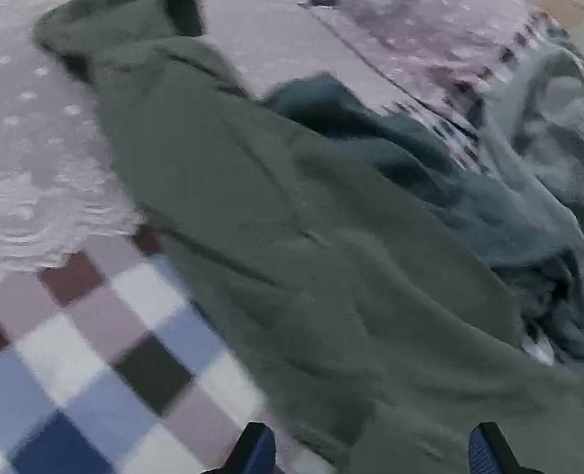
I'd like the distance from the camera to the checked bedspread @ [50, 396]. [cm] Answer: Approx. 10.6 cm
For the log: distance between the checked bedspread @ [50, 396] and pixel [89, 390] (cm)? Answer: Approx. 1.4 cm
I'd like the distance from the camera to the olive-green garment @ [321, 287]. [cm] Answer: Approx. 16.9 cm
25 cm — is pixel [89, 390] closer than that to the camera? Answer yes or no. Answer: Yes
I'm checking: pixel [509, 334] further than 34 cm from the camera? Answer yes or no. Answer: No
